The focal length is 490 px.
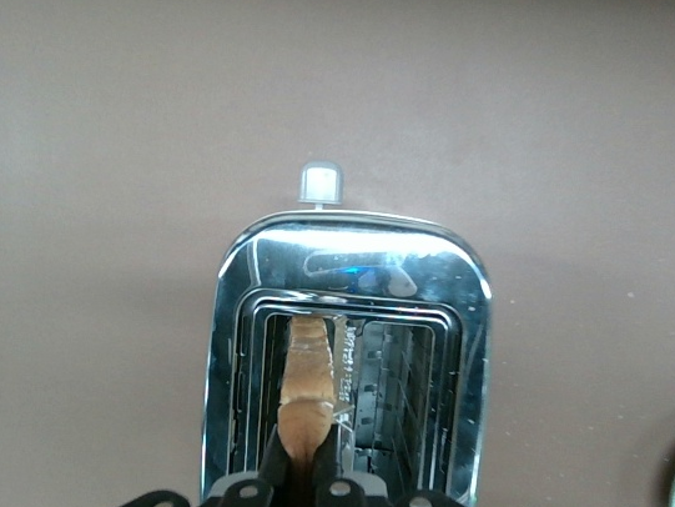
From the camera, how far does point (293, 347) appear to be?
0.198m

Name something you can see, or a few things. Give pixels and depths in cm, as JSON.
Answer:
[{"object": "slice", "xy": [307, 382], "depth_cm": 16.6}]

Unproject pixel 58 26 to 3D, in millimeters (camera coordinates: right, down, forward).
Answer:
(-252, -204, 438)

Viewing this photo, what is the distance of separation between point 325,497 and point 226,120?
381mm

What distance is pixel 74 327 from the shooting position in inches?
17.72

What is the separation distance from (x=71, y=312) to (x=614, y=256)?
0.500m

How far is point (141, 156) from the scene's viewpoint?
1.445 ft

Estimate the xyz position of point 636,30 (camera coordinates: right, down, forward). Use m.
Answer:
(0.258, -0.192, 0.419)

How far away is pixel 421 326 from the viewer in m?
0.255

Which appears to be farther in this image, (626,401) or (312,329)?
(626,401)

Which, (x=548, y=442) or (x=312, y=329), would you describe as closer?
(x=312, y=329)

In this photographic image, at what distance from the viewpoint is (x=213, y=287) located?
0.443 meters

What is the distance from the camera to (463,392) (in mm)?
254

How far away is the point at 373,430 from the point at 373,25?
335 millimetres

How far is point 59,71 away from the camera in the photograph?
1.442ft

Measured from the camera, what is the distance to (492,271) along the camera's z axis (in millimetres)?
434

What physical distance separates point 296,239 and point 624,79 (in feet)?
1.146

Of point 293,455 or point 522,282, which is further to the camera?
point 522,282
